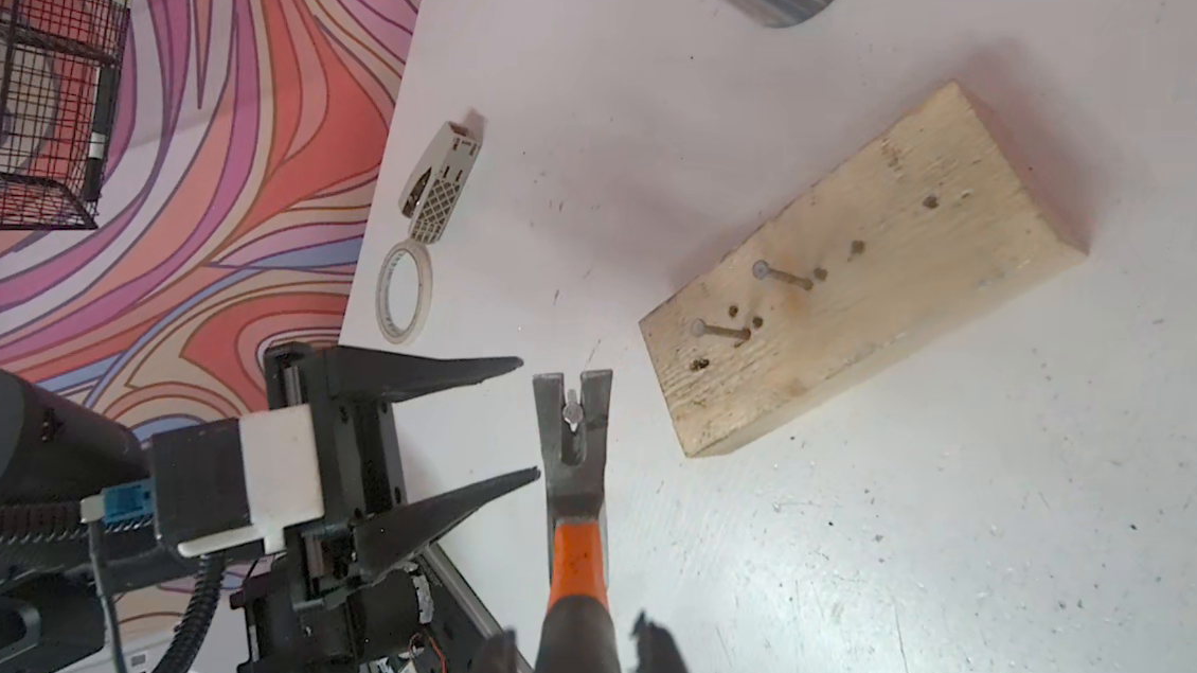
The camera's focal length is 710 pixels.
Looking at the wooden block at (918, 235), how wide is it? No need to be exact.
0.08 meters

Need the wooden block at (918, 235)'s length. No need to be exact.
0.20 meters

